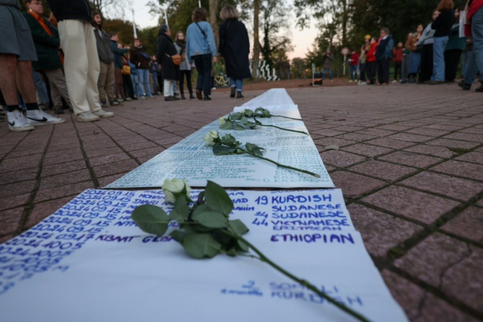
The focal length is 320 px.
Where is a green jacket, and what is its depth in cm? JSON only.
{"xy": [44, 45], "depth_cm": 426.9}
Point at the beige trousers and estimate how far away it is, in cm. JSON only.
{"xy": [81, 64], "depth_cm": 341.4}
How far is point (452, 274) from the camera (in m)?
1.220
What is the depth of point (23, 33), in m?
3.246
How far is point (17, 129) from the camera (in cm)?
329.8
